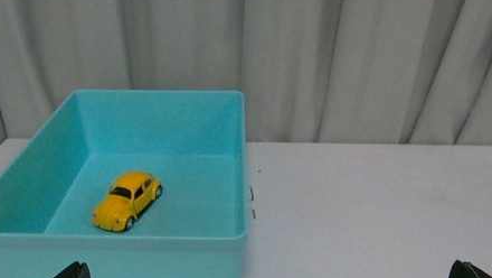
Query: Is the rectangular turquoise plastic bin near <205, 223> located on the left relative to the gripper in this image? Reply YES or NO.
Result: YES.
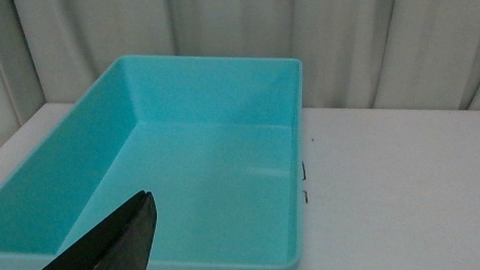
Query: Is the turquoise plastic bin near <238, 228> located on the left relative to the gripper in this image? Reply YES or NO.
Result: YES.
